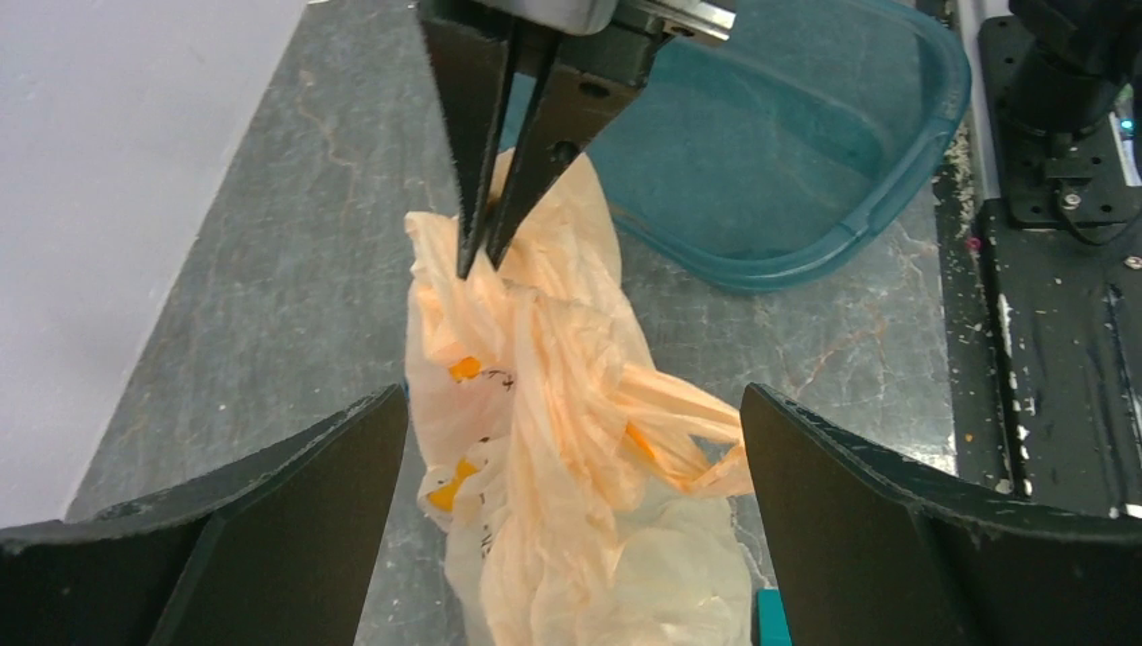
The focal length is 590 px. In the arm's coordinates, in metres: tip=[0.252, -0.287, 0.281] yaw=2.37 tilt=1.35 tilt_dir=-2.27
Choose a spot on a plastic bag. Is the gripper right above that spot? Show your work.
Plastic bag: at (577, 490)
Where the gripper would land: (609, 436)
Gap right in the image ≈ -0.012 m
Gap up in the image ≈ -0.016 m
Image right, in the arm's axes = (cos(yaw), sin(yaw)) = (cos(2.37), sin(2.37)) = (-0.717, 0.697)
Image up, in the arm's axes = (-sin(yaw), cos(yaw)) = (-0.697, -0.717)
Move = gap right × image right + gap up × image up = -0.012 × (-0.717, 0.697) + (-0.016) × (-0.697, -0.717) = (0.020, 0.003) m
Target = tip + move = (0.252, -0.287) + (0.020, 0.003) = (0.272, -0.284) m
Length of the move = √(0.020² + 0.003²) = 0.02022 m
Lined up (within 0.02 m)? 0.02022 ≥ 0.02, so no
